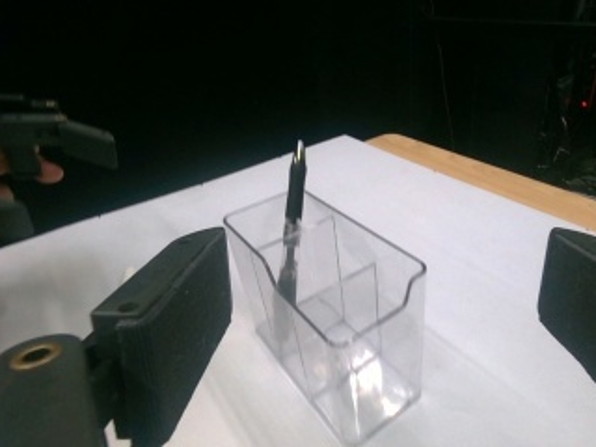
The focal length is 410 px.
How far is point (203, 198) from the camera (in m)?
0.519
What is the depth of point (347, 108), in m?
1.316
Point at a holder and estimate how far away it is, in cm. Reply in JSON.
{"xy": [339, 308], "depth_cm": 23.7}
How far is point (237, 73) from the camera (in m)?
1.061
